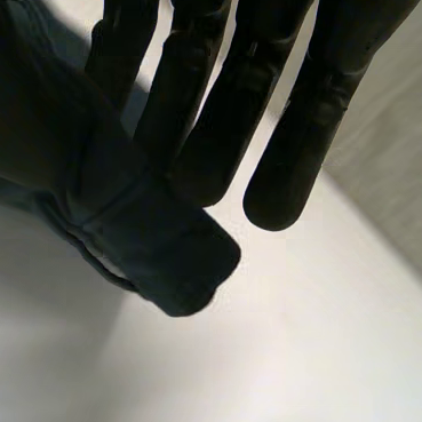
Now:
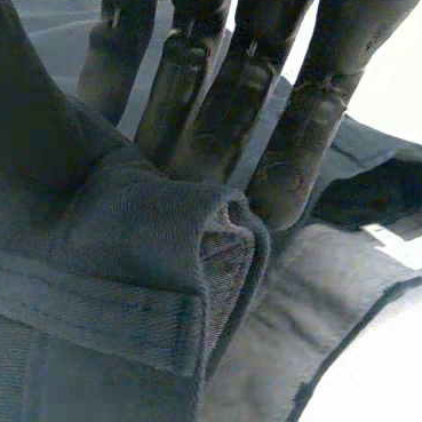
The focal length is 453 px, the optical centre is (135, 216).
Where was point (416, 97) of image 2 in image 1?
[308, 210]
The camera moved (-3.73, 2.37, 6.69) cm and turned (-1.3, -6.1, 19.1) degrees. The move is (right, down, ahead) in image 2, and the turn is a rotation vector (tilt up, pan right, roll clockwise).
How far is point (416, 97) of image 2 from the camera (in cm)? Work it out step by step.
Match in image 1: (308, 210)
Lens distortion: too large to triangulate
Depth ≈ 46.3 cm
